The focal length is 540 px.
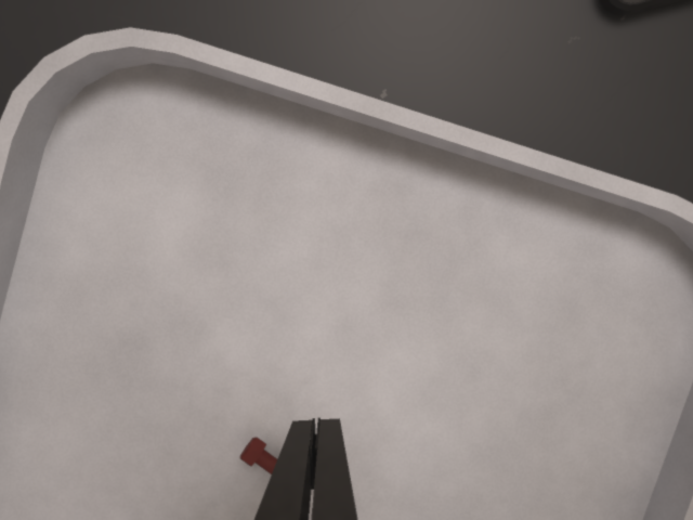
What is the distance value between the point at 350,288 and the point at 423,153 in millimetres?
58

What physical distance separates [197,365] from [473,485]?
0.387 feet

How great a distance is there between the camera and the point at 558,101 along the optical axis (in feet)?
0.66

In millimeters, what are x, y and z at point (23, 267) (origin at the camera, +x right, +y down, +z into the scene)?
(-121, 3, 203)

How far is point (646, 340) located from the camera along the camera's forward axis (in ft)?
0.68

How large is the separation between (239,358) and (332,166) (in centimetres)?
8.1

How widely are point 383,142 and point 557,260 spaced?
0.08 metres

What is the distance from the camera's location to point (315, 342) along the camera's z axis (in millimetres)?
206

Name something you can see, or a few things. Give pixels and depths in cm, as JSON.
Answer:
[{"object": "tray", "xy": [316, 288], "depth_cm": 20.4}, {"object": "bolt", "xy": [258, 455], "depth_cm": 20.0}]

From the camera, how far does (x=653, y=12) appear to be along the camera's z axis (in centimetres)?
19.9

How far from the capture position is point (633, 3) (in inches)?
7.50

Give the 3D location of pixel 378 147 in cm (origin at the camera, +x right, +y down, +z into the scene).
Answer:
(1.2, -4.2, 20.0)

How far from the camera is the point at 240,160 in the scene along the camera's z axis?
0.20 m

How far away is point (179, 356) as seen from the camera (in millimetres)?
206

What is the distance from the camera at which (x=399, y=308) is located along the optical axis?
0.672 ft
